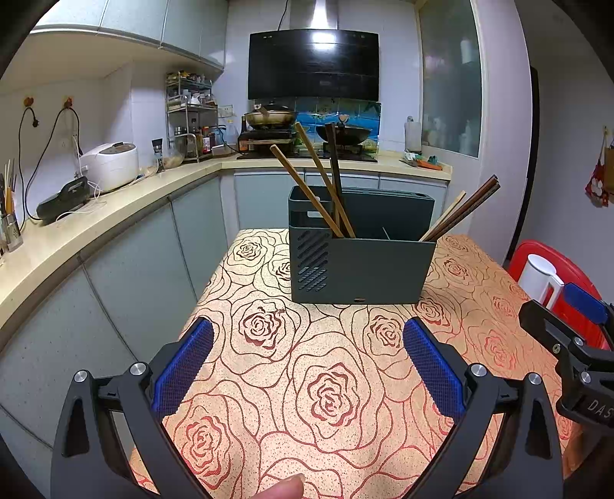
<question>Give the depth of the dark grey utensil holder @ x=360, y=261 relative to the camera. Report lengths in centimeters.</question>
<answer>About 31.6 centimeters.</answer>
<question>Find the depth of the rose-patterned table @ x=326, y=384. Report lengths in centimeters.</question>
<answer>About 23.8 centimeters.</answer>
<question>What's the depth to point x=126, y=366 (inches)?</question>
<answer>About 19.2 inches.</answer>
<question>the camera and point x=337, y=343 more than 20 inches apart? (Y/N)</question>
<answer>N.</answer>
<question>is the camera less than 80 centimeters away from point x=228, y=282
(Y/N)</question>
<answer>Y.</answer>
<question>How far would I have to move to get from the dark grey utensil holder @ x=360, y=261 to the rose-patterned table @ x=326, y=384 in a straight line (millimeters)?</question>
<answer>About 165 millimeters.</answer>
